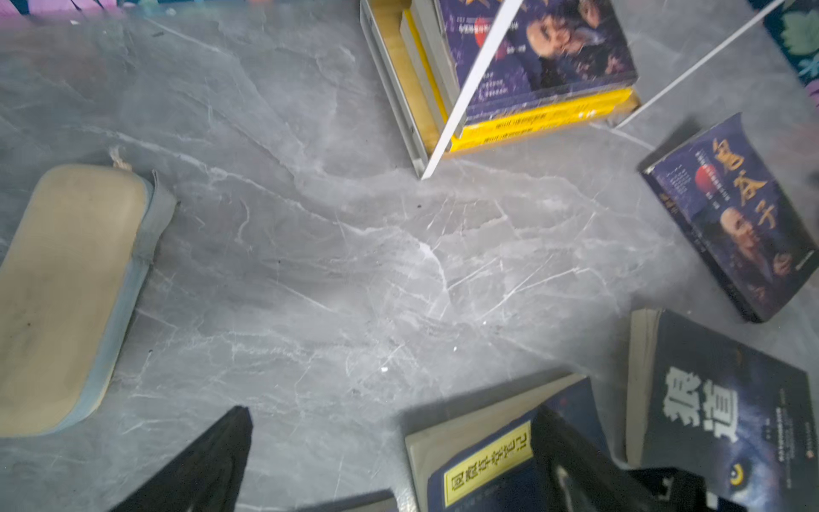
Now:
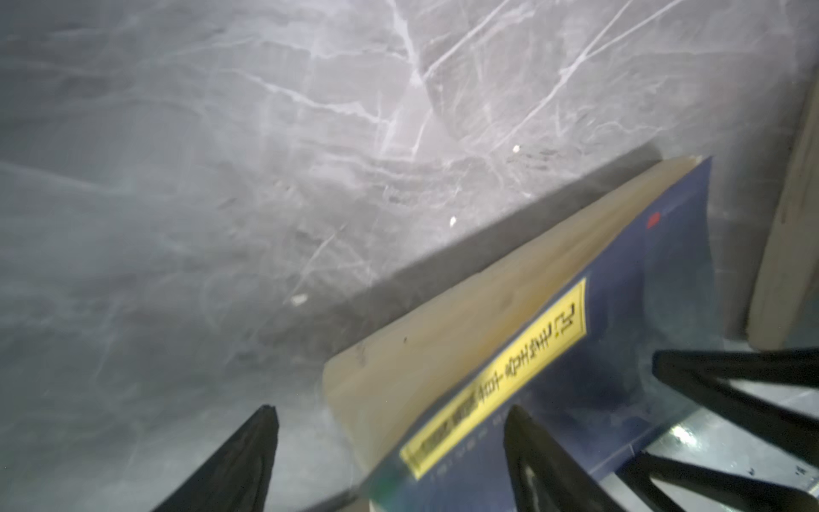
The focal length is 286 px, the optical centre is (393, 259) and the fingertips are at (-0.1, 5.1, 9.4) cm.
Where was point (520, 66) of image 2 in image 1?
[486, 291]
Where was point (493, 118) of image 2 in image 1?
[475, 309]
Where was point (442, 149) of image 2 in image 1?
[453, 317]
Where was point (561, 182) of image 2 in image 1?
[505, 341]
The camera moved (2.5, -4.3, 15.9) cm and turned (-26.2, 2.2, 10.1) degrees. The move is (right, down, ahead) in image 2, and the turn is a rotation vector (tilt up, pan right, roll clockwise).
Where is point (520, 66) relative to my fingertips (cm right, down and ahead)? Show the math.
Same point in image 1: (486, 291)
Lens distortion: small, but non-square pixels can throw off triangulation
Depth ~ 11.7 cm
Right of the camera ~ 5.3 cm
Down from the camera ~ -7.4 cm
From the fingertips = (right, down, depth) - fingertips = (5.3, -7.4, 11.7) - (-0.1, 5.1, 9.4) = (5.4, -12.5, 2.3) cm
Between the fingers? no
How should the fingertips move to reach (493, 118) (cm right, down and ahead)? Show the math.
Same point in image 1: (475, 309)
Lens distortion: small, but non-square pixels can throw off triangulation
Depth ~ 11.8 cm
Right of the camera ~ 4.2 cm
Down from the camera ~ -5.4 cm
From the fingertips = (right, down, depth) - fingertips = (4.2, -5.4, 11.8) - (-0.1, 5.1, 9.4) = (4.3, -10.5, 2.4) cm
Between the fingers? no
